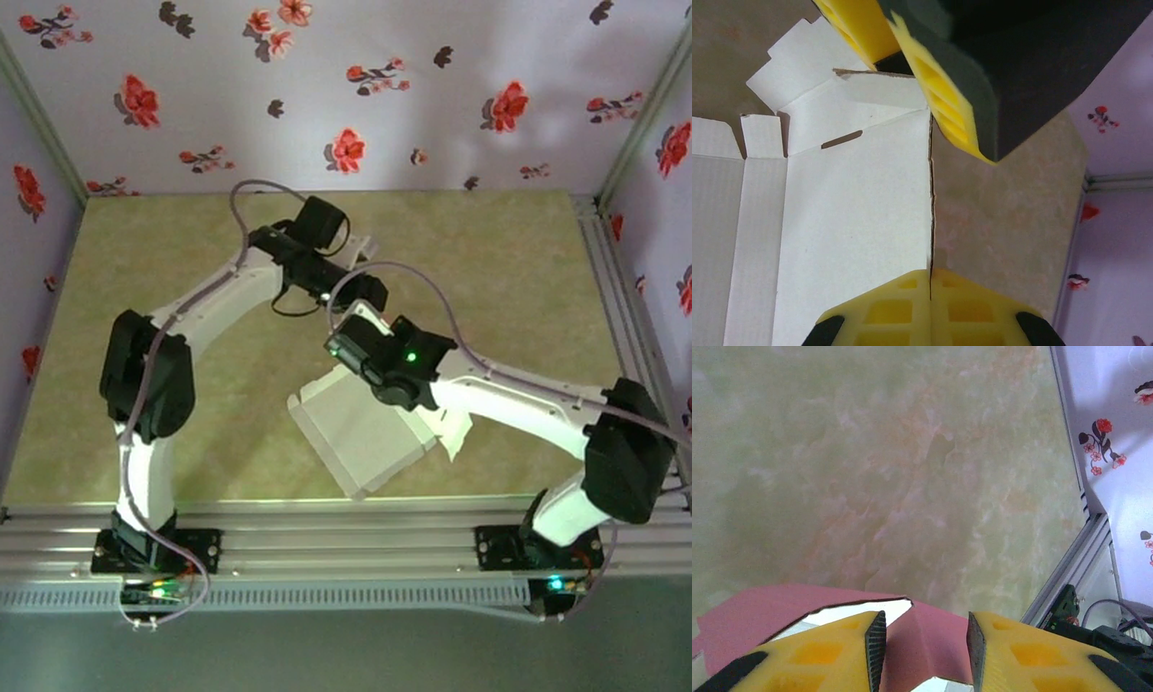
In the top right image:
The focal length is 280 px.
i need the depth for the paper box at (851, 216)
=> 5.7 inches
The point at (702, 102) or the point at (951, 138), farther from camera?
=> the point at (702, 102)
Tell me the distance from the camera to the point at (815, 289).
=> 6.0 inches
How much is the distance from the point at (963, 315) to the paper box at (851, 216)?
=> 3.5 inches
